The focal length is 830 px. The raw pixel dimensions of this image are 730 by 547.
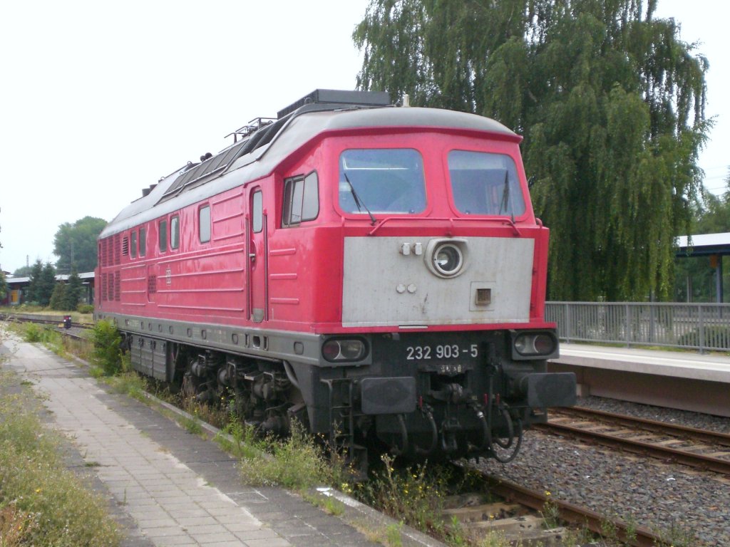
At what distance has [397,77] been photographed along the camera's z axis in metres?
24.5

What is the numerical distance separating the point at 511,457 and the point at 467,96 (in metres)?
17.2

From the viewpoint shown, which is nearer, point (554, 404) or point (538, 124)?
point (554, 404)

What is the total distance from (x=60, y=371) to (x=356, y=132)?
40.9 feet

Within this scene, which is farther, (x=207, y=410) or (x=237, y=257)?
(x=207, y=410)

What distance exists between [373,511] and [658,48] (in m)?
18.8

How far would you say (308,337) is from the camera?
7008 millimetres

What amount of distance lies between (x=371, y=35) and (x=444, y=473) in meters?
19.3

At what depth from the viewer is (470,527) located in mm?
6547

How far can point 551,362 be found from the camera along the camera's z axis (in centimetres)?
1439

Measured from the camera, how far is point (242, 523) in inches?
228

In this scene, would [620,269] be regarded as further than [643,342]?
Yes

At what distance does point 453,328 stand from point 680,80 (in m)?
16.9

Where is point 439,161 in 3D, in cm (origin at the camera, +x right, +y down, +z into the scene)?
(67, -101, 747)

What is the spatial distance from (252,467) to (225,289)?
267cm

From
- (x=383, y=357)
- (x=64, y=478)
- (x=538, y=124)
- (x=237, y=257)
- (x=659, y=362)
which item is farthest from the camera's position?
(x=538, y=124)

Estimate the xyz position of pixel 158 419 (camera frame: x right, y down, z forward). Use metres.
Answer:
(-2.63, 1.86, 10.62)

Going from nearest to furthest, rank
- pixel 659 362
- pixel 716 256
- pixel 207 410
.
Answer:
pixel 207 410 → pixel 659 362 → pixel 716 256

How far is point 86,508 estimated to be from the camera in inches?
203

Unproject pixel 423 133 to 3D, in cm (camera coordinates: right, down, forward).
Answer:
(52, -126, 748)

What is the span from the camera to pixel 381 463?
833 cm

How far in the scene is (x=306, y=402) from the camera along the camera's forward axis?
7145mm

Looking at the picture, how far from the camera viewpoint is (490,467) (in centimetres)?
866
